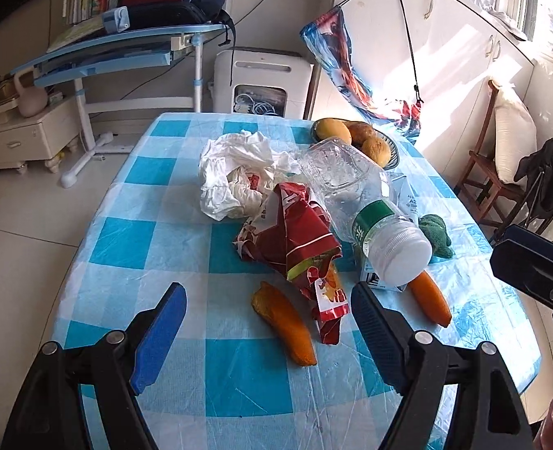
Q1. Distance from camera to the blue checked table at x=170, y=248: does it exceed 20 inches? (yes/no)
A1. no

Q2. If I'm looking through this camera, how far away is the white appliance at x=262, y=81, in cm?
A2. 80.8 centimeters

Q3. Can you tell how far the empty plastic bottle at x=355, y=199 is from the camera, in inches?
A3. 6.8 inches

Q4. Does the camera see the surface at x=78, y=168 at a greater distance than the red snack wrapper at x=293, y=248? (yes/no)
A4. yes

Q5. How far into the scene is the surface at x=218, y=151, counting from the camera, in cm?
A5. 21.6 centimeters

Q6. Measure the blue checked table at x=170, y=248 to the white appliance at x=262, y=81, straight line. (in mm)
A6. 807 millimeters

